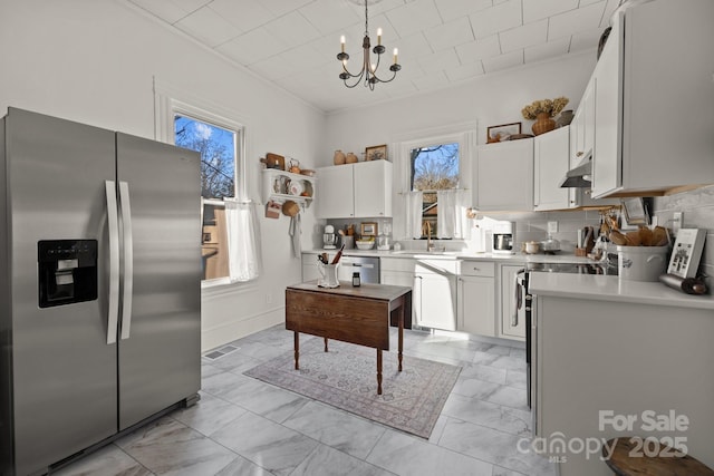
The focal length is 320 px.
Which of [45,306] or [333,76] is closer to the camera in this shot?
[45,306]

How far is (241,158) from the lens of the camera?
359 centimetres

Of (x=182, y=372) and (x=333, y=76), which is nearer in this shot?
(x=182, y=372)

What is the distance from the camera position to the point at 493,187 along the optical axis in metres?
3.45

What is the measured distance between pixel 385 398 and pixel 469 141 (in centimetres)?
304

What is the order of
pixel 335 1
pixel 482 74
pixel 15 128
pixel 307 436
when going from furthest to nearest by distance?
pixel 482 74 → pixel 335 1 → pixel 307 436 → pixel 15 128

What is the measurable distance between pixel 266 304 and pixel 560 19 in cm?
407

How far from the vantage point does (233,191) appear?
11.7 feet

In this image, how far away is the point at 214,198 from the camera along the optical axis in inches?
130

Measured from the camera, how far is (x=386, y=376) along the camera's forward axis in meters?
2.64

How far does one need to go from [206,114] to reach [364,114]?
218 centimetres

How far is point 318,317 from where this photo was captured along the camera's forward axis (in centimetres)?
251

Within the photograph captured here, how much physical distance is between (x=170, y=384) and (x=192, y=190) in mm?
1252

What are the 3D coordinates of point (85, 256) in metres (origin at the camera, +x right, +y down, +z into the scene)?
(-1.39, 0.10, 1.66)

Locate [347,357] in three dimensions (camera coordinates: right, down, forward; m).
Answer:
(-0.09, 1.11, 3.01)

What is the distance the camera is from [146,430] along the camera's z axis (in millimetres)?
1936

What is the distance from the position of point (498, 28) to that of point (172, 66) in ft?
9.60

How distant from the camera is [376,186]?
14.0 feet

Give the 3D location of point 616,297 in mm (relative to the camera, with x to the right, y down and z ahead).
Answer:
(1081, 246, 1350)

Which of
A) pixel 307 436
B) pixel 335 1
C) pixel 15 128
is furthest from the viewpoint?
pixel 335 1

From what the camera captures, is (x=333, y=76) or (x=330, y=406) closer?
(x=330, y=406)

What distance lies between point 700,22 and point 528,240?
8.34 ft

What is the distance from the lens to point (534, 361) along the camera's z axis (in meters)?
1.58
